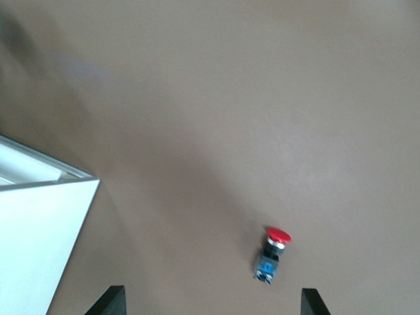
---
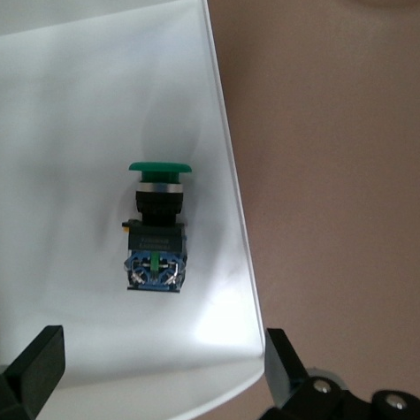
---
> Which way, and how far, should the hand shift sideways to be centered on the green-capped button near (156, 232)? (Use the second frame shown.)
0.9 centimetres to the left
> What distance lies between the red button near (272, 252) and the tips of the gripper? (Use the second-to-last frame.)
approximately 29.4 centimetres
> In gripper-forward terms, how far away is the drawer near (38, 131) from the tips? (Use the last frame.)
approximately 9.2 centimetres
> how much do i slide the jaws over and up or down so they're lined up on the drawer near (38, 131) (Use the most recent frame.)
9.6 centimetres to the left and 10.7 centimetres up
